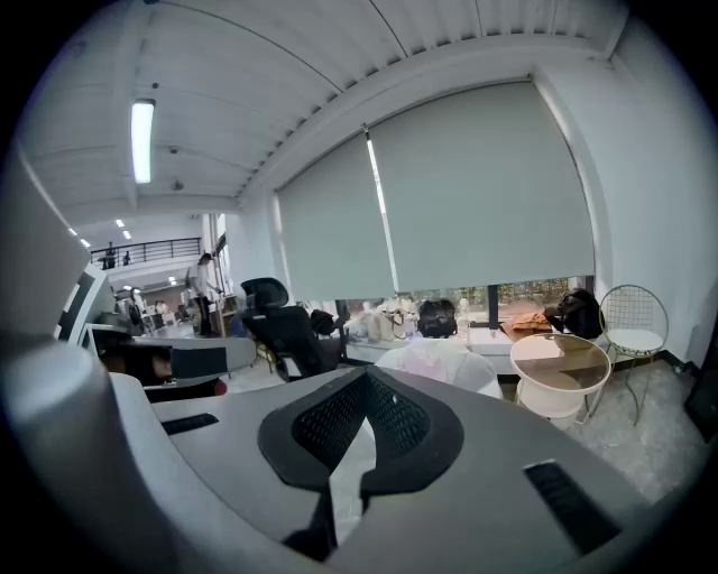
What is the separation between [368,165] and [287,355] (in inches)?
71.47

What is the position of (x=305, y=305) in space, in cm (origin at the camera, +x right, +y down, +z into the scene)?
(-91.1, 25.9, 236.3)

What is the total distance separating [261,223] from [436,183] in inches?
97.07

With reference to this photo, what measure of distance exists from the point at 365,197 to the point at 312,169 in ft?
3.128

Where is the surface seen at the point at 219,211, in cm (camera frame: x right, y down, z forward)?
(-268.7, -137.9, 231.5)

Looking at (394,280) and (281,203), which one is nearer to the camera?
(394,280)

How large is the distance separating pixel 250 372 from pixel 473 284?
3013 mm

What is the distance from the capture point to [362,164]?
4.945ft

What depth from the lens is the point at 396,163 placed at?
134.3 centimetres

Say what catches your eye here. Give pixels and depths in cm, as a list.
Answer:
- pink garment (435, 359): 106.0 cm

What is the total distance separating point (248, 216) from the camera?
8.224ft

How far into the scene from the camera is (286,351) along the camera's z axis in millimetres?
1016

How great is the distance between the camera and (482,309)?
1481 mm

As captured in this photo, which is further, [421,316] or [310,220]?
[310,220]

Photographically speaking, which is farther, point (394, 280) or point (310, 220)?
point (310, 220)

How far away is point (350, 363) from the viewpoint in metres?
1.838

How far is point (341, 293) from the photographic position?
1.944 m

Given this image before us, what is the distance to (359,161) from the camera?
1518mm
